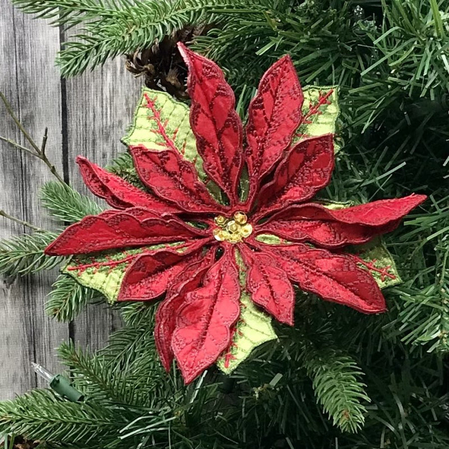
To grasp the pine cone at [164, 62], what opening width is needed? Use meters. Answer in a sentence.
Edge to edge, the pine cone at [164, 62] spans 0.043 m.

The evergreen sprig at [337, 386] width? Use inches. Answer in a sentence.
The evergreen sprig at [337, 386] is approximately 1.1 in in width.

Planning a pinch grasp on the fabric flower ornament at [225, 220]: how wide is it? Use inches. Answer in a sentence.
The true width of the fabric flower ornament at [225, 220] is 8.0 in.

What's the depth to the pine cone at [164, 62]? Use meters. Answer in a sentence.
Along the camera's viewing axis, the pine cone at [164, 62] is 0.558 m out.

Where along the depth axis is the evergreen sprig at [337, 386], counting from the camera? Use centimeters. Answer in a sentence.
The camera is separated from the evergreen sprig at [337, 386] by 46.2 cm.

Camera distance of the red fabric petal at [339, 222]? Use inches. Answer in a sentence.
In camera coordinates, the red fabric petal at [339, 222] has a depth of 18.0 in.

